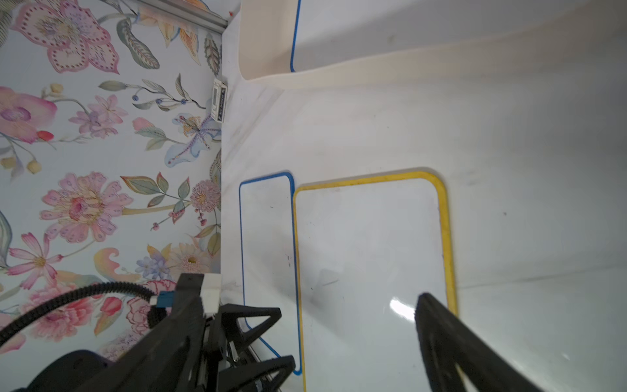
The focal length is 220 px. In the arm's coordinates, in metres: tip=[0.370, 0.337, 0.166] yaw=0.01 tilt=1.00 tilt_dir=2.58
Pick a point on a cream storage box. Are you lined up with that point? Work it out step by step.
Cream storage box: at (265, 44)
Spot straight below the gripper: (451, 255)
Error right in the picture ≈ -0.258 m
Error up in the picture ≈ 0.277 m
Picture right, in the arm's axes = (cos(yaw), sin(yaw)) = (cos(0.01), sin(0.01)) = (1.000, 0.010)
Picture up, in the arm's axes = (-sin(yaw), cos(yaw)) = (-0.010, 1.000)
Move = error right × picture right + error up × picture up = -0.258 × (1.000, 0.010) + 0.277 × (-0.010, 1.000) = (-0.261, 0.274) m
Target = tip + move = (0.370, 0.337) + (-0.261, 0.274) = (0.109, 0.611) m
Distance to move = √((-0.261)² + 0.274²) = 0.378 m
Lined up (within 0.02 m)? 0.378 ≥ 0.02, so no
